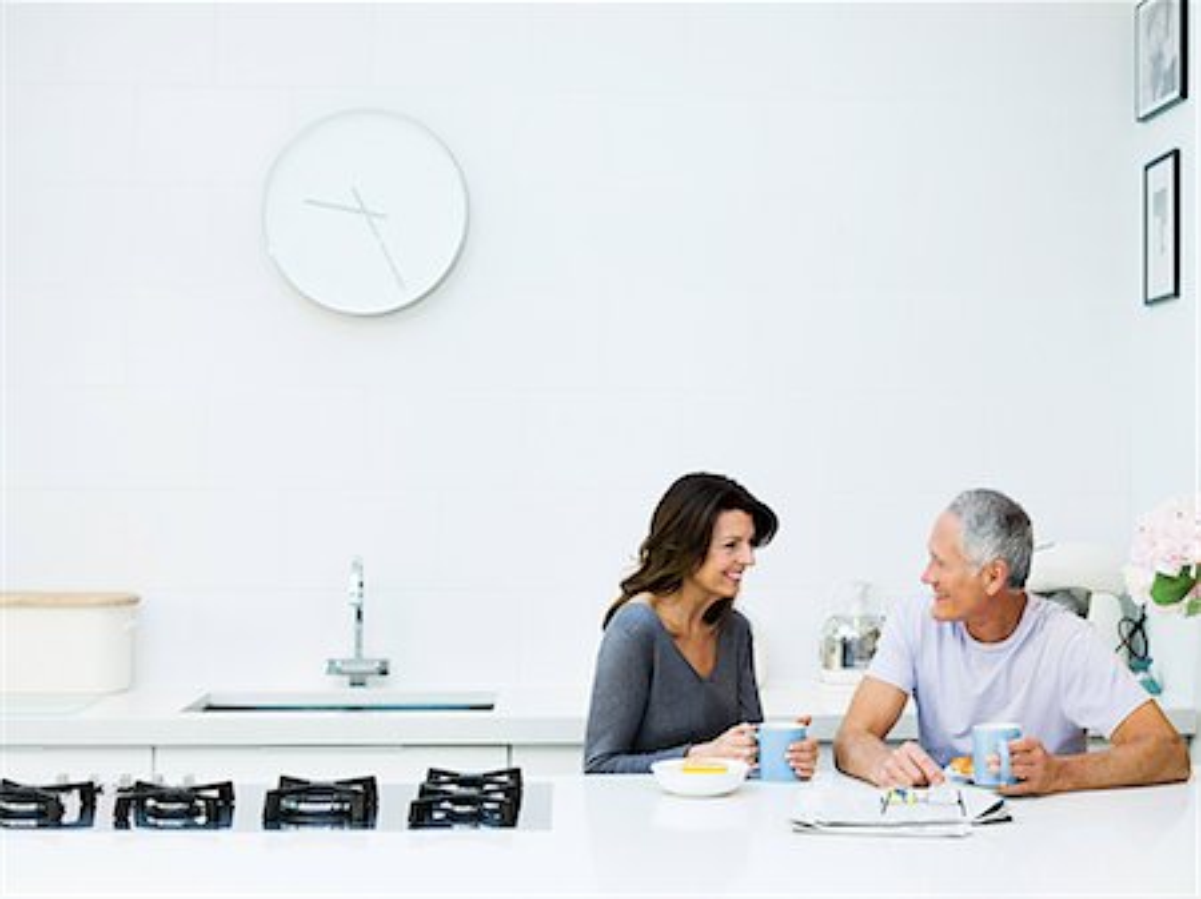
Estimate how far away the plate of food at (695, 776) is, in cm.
262.1
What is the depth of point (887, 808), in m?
2.453
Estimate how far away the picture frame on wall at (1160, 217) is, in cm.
402.0
